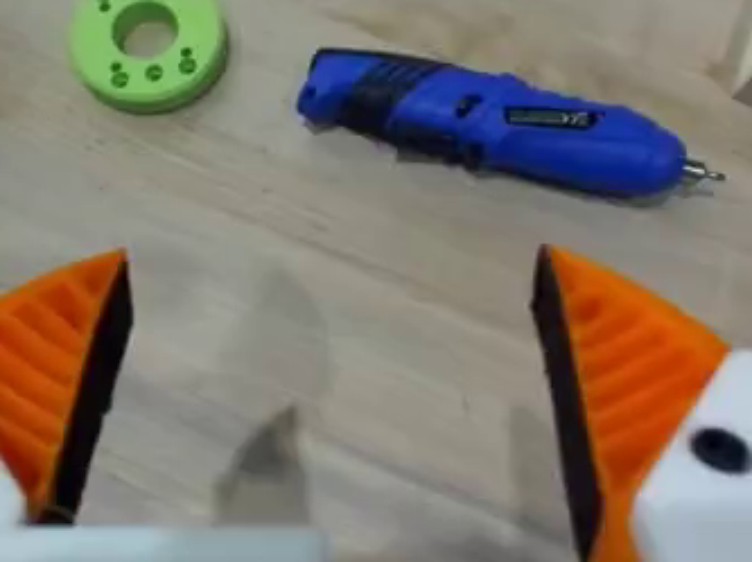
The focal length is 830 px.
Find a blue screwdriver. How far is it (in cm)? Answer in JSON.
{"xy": [470, 118], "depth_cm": 42.9}
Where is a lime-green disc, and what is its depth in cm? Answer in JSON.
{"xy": [154, 84], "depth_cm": 45.9}
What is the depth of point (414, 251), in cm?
44.8
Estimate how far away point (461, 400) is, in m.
0.422
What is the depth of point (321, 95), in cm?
44.2
